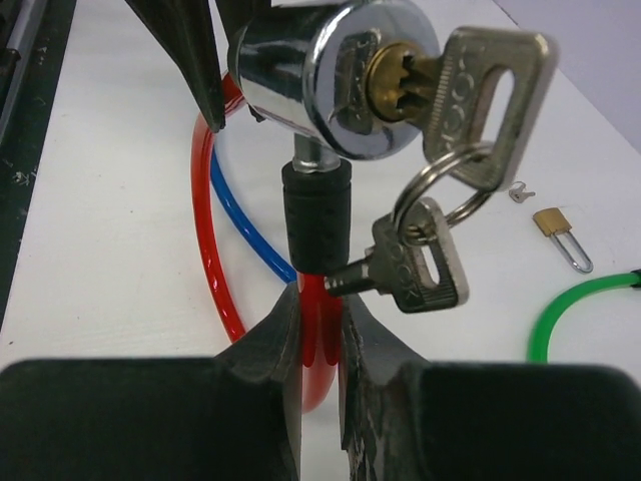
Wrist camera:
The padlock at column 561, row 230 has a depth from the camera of 39.1 centimetres.
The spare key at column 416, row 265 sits 8.4 centimetres from the camera.
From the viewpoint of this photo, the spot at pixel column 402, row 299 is 8.6 centimetres away.
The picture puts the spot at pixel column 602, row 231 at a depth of 41.3 centimetres.
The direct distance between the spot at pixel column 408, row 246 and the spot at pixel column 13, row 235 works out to 33.2 centimetres.
